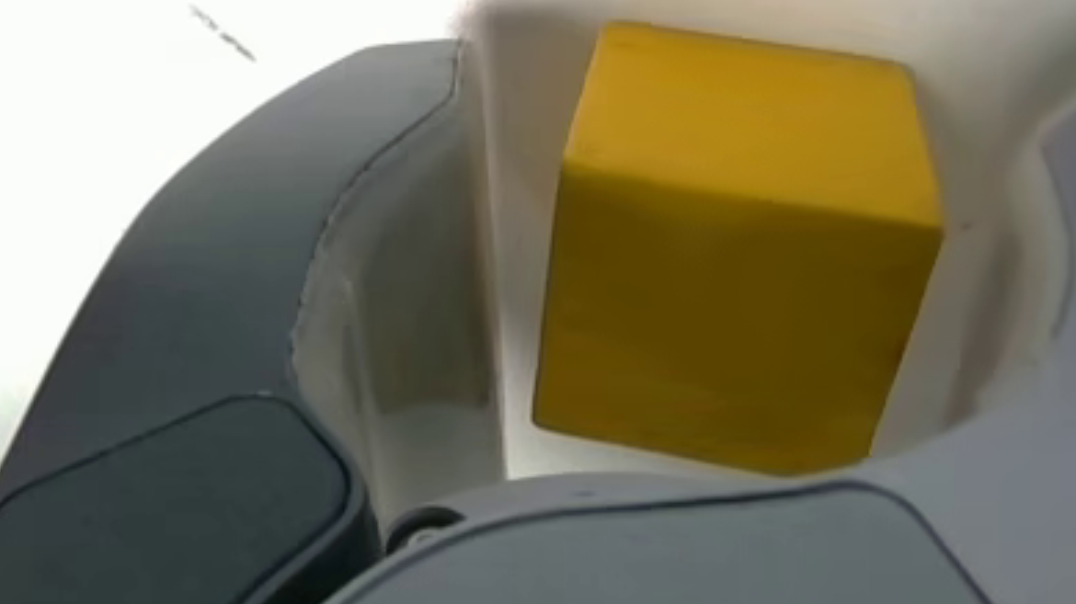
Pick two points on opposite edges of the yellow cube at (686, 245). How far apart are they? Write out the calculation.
Physical span: about 4.0 cm
Edge pixels: (553, 226), (927, 282)
Apparent span = sqrt((927 - 553)^2 + (282 - 226)^2) = 378 px
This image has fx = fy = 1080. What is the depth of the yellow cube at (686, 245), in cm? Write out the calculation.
Distance = focal length * physical span / apparent span = 1080 * 4.0 / 378 = 11.4 cm
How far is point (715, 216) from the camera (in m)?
0.115
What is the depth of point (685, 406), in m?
0.128
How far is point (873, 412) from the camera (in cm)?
12.2
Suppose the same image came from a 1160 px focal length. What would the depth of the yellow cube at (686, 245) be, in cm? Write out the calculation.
Distance = focal length * physical span / apparent span = 1160 * 4.0 / 378 = 12.3 cm
